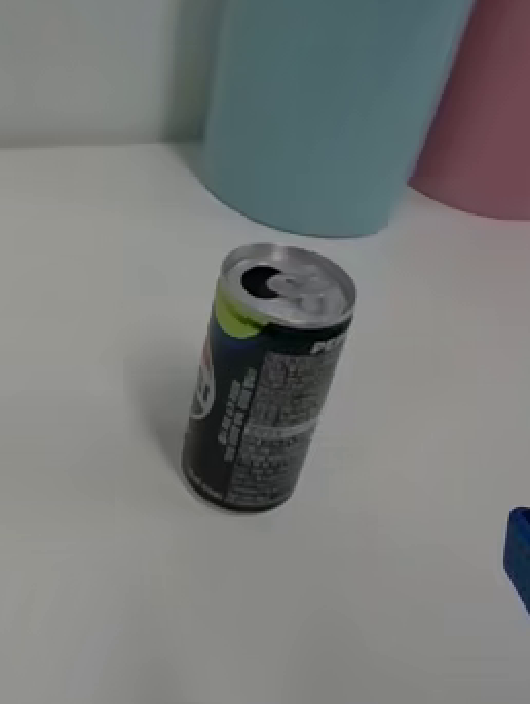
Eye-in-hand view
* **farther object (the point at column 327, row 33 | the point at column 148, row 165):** the point at column 148, row 165
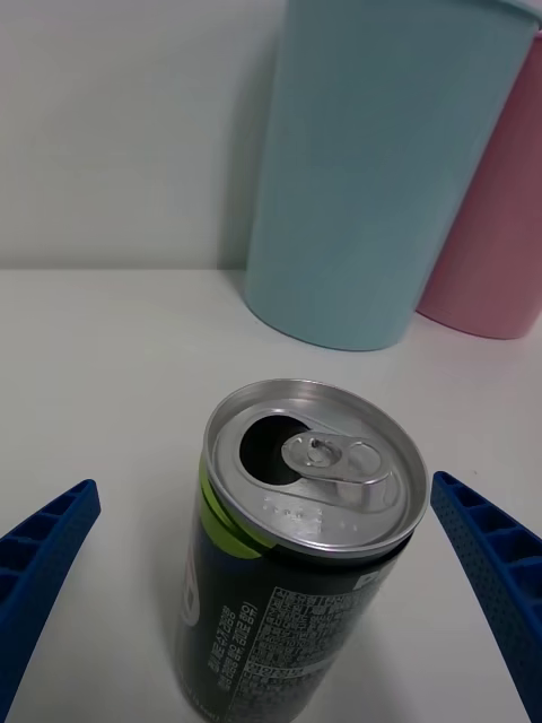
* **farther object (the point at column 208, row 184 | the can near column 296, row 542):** the point at column 208, row 184
